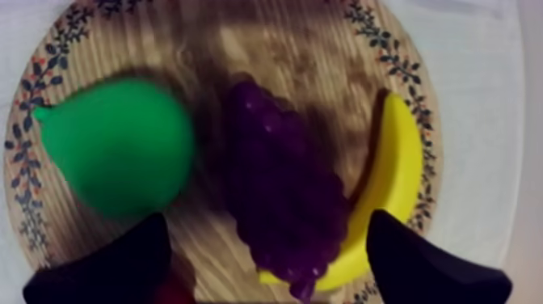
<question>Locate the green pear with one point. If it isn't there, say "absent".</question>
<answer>121,158</answer>
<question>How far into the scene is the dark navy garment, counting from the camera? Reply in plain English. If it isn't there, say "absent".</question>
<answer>absent</answer>
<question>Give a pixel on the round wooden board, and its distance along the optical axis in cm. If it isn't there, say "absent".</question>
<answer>267,49, 17.8 cm</answer>
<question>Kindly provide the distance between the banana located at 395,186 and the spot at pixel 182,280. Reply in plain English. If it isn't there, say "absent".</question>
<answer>The distance is about 14.6 cm.</answer>
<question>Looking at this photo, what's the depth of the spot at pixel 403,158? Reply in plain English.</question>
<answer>Somewhere near 18.2 cm.</answer>
